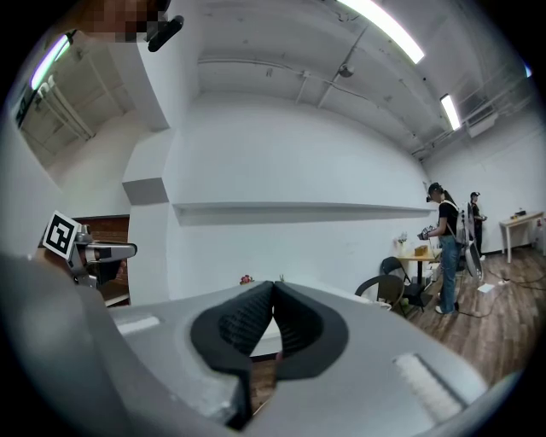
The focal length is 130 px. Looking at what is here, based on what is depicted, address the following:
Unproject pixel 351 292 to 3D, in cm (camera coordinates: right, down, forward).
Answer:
(86.5, 84.6, 120.5)

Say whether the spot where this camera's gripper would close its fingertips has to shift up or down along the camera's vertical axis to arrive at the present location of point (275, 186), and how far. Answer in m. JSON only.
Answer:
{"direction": "up", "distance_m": 0.319}

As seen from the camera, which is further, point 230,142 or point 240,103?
point 240,103

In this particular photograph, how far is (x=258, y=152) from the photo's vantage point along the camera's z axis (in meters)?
1.143

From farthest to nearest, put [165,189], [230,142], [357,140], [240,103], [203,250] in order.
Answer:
[357,140]
[240,103]
[230,142]
[203,250]
[165,189]

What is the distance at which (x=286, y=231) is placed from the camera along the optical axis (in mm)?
1197

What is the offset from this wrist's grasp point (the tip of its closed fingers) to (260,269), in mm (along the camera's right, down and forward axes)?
(-111, 400, 964)

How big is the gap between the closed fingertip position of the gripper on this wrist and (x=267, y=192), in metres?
0.993

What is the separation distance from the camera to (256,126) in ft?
4.012

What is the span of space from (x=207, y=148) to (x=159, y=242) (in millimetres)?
906

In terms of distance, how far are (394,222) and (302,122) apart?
2.046 meters

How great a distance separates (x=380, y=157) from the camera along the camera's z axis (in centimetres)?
167.7

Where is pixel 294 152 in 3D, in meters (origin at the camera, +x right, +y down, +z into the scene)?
(0.212, -0.671, 1.240)

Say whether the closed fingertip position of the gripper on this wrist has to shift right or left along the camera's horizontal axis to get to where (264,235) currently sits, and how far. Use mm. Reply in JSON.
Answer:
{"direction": "left", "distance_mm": 84}

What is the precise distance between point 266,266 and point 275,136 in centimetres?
129.7

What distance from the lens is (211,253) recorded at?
1.014 meters

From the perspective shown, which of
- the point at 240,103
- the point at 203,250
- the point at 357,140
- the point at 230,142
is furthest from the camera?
the point at 357,140

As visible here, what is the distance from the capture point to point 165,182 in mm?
779

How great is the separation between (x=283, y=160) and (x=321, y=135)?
73.4cm

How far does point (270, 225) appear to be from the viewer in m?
1.176

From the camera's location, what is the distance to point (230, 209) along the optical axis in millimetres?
1129

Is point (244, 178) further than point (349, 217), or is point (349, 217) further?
point (349, 217)

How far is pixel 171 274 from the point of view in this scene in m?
0.790

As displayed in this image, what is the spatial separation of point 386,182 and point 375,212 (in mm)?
507

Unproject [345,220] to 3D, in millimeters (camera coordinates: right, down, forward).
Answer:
(832, 39, 1383)

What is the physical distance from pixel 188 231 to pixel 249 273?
25.70 inches

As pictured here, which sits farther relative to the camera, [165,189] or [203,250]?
[203,250]
